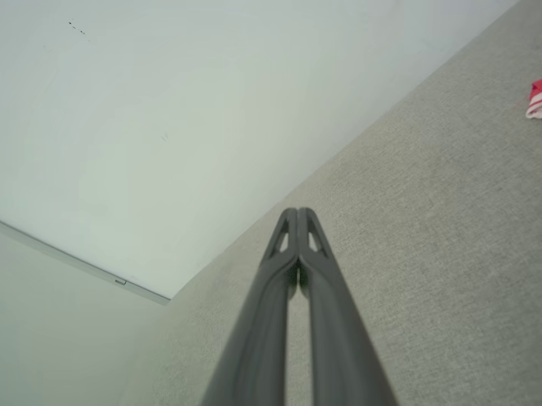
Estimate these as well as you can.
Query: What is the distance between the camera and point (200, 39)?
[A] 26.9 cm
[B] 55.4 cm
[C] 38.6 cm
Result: [B] 55.4 cm
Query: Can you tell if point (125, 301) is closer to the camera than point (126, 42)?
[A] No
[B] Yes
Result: [A] No
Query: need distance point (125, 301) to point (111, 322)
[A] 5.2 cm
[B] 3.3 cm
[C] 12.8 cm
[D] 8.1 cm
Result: [D] 8.1 cm
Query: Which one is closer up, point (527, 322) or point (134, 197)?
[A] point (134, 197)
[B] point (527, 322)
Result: [B] point (527, 322)
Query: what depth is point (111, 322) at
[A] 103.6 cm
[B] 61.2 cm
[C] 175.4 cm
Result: [A] 103.6 cm
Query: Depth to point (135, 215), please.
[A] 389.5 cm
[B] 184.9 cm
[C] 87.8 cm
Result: [C] 87.8 cm
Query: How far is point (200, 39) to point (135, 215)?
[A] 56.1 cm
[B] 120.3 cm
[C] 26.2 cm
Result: [A] 56.1 cm
